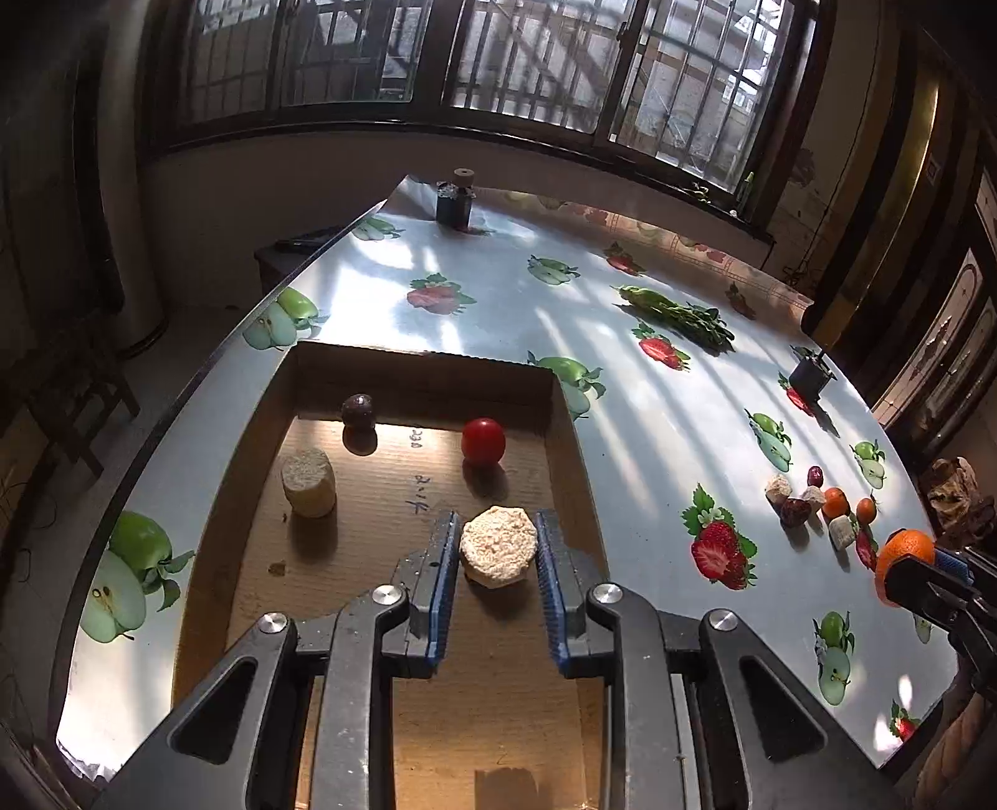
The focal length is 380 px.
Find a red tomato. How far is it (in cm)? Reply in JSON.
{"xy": [483, 440], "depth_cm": 23.9}
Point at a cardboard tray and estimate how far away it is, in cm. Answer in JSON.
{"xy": [496, 732], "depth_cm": 14.3}
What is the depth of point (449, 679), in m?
0.16
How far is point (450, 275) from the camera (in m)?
0.44
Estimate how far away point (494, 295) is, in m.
0.42
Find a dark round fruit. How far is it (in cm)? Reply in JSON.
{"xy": [358, 409], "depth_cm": 24.3}
